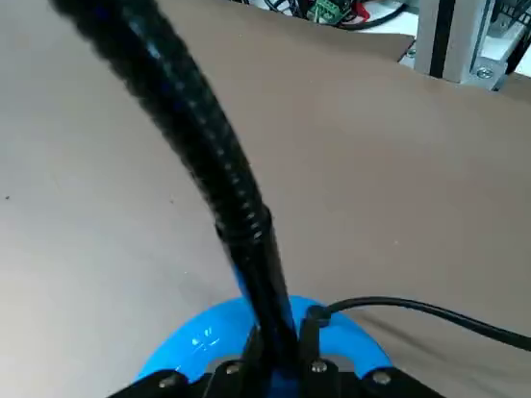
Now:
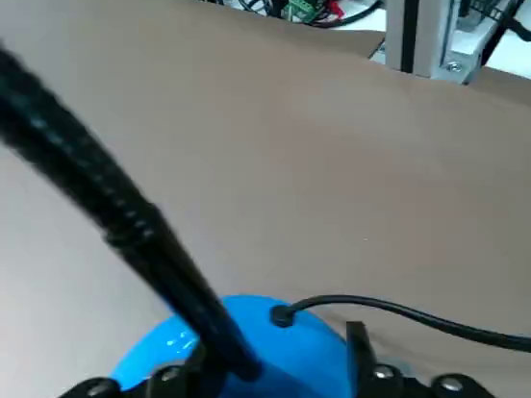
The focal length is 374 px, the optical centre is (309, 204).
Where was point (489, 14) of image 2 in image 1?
[518, 19]
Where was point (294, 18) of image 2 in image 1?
[320, 20]
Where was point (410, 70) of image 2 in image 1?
[439, 75]
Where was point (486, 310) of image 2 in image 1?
[518, 317]
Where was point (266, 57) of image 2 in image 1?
[294, 58]
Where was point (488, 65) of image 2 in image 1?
[517, 72]
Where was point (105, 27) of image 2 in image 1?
hidden
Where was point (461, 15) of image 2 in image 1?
[492, 21]
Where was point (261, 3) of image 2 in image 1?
[286, 3]
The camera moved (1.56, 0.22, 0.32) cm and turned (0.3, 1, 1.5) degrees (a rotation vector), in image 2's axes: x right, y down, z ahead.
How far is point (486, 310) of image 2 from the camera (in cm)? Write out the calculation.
Same point in image 1: (518, 317)
Lens distortion: small
Without the rotation = (518, 317) rotated by (-0.3, -1, -1.5) degrees = (513, 313)
Shift in x = 513 − 486 = 27 px
Pixels from centre = 513 − 309 = 204 px
Depth = (focal length × move right − pixels from centre × move ahead) / shift = (374 × 1.56 − 204 × 0.32) / 27 = (583.44 − 65.28) / 27 = 518.16 / 27 = 19.2 cm
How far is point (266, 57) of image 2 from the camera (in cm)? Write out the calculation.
Same point in image 1: (294, 58)
Lens distortion: small
Without the rotation = (294, 58) rotated by (-0.3, -1, -1.5) degrees = (284, 61)
Shift in x = 284 − 266 = 18 px
Pixels from centre = 284 − 309 = -25 px
Depth = (focal length × move right − pixels from centre × move ahead) / shift = (374 × 1.56 − (-25) × 0.32) / 18 = (583.44 − (-8)) / 18 = 591.44 / 18 = 32.9 cm
